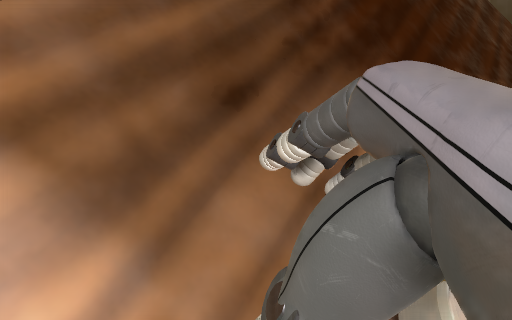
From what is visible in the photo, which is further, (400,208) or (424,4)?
(424,4)

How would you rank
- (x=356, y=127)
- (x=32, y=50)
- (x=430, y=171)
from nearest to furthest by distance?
(x=430, y=171) < (x=356, y=127) < (x=32, y=50)

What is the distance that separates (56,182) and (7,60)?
0.08 m

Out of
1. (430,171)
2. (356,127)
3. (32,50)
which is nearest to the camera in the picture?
(430,171)

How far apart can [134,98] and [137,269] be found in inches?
4.44

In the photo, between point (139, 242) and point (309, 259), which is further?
point (139, 242)

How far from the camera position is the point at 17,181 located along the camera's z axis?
0.19 m

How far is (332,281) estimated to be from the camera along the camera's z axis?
0.266ft

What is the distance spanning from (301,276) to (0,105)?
196mm

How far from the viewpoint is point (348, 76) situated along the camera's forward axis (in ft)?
1.32

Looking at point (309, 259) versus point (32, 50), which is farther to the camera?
point (32, 50)

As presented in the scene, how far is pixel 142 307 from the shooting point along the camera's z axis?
0.618 ft

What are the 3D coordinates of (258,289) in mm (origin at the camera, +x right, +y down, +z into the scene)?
(2, 78, 226)

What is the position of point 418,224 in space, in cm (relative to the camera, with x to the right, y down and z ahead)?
(3.1, 1.2, 7.1)

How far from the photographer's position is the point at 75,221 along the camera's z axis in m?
0.19

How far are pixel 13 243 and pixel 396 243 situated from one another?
175mm

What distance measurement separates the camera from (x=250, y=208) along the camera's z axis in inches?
9.93

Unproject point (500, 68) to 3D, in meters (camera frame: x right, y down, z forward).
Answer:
(0.459, -0.172, 0.701)

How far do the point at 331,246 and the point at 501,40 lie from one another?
929 mm

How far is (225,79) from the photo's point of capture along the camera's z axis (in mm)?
302

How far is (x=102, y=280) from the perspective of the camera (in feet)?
0.61

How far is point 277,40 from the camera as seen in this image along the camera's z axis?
0.37 m

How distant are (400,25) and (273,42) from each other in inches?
11.23
